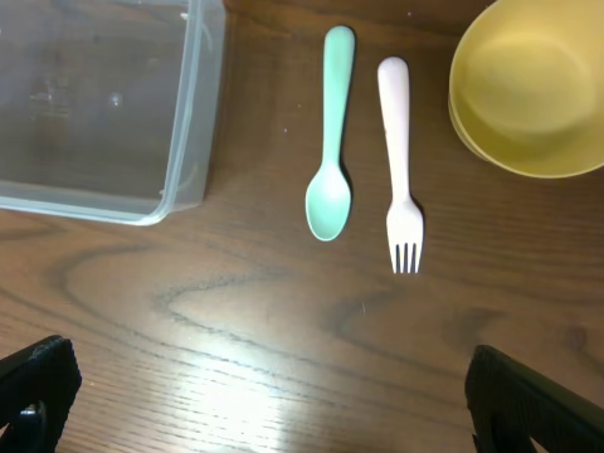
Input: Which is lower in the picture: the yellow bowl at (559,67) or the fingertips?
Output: The fingertips are lower in the picture.
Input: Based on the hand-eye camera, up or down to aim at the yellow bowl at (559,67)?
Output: Move the hand up.
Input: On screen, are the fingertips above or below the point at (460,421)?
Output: The fingertips appear above the point at (460,421) in the frame.
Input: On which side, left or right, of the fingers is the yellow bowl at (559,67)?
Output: Hmm, right.
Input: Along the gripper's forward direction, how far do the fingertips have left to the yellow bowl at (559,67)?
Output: It's 235 mm.
